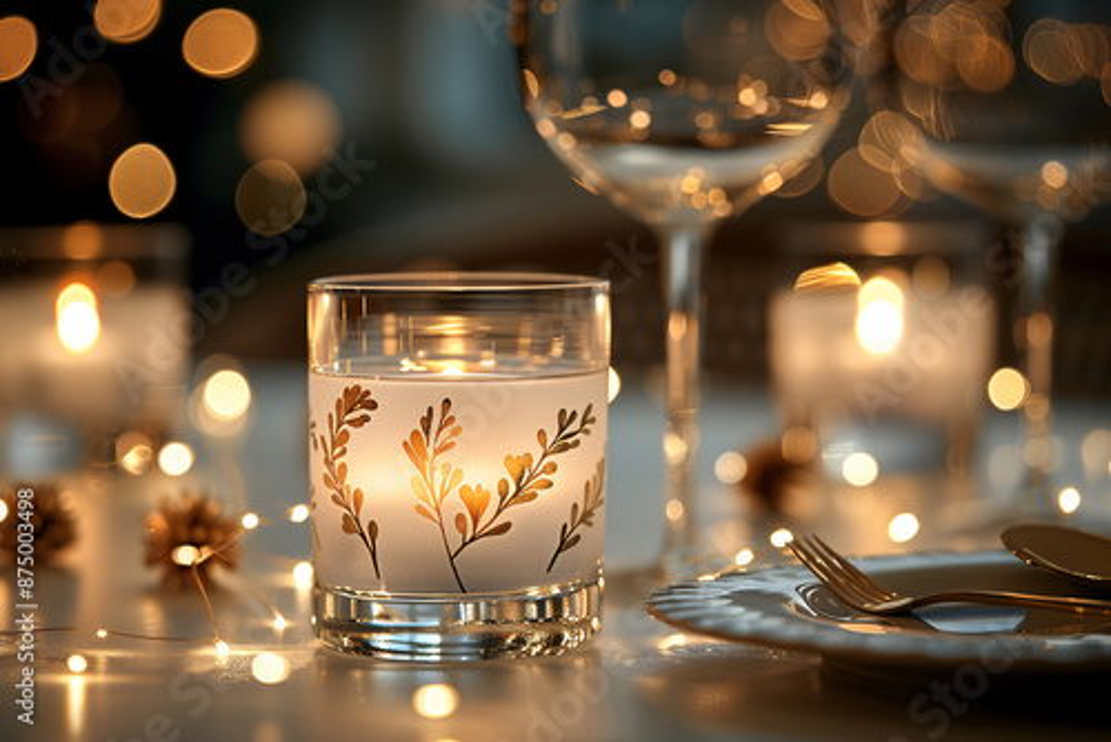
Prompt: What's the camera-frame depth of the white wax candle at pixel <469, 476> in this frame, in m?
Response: 0.594 m

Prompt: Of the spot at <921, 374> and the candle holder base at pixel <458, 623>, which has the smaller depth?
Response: the candle holder base at pixel <458, 623>

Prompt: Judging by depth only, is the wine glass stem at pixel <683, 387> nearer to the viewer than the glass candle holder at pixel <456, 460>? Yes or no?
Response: no

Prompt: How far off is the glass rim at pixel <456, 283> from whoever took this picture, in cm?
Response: 63.6 cm

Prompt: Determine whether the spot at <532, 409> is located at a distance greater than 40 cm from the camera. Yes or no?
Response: yes

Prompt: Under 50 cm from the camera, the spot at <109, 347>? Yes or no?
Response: no

